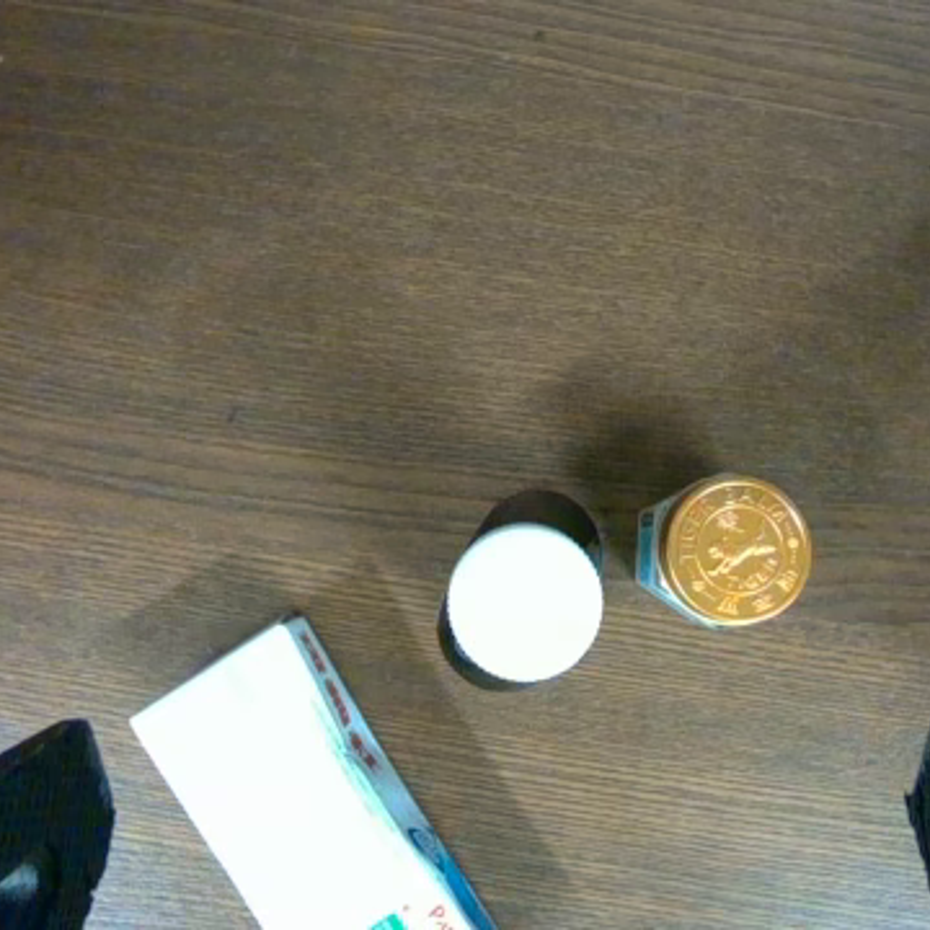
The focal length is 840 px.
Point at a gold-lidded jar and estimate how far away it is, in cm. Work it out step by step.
Position in the image: (727, 554)
Opposite edges: (724, 474), (724, 626)
Size in pixels = 626 − 474 = 152 px
Actual size ≈ 4.0 cm
Depth = focal length × actual size ÷ size in pixels = 840 × 4.0 ÷ 152 = 22.1 cm
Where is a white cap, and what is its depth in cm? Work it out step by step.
Position in the image: (525, 585)
Opposite edges: (448, 603), (603, 603)
Size in pixels = 603 − 448 = 155 px
Actual size ≈ 3.0 cm
Depth = focal length × actual size ÷ size in pixels = 840 × 3.0 ÷ 155 = 16.3 cm
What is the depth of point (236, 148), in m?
0.287
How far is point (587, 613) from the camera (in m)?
0.163
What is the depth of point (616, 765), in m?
0.263
